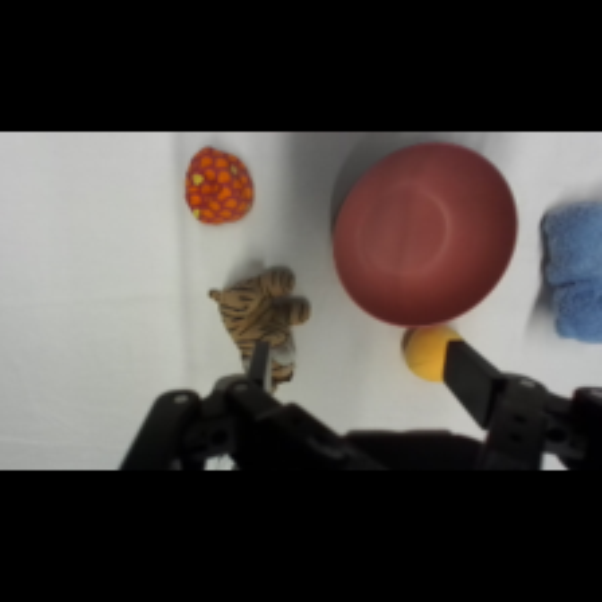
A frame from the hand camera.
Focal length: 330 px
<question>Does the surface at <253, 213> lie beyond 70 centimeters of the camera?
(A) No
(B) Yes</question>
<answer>(A) No</answer>
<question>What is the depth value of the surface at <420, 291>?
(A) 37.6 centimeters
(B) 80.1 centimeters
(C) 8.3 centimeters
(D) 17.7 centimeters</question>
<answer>(A) 37.6 centimeters</answer>
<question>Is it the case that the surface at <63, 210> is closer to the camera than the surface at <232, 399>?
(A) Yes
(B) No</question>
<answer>(B) No</answer>
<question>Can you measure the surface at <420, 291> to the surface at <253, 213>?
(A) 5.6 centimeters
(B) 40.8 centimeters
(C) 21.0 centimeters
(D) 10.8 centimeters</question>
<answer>(C) 21.0 centimeters</answer>
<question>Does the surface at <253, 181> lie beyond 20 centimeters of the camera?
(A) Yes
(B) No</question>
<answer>(A) Yes</answer>
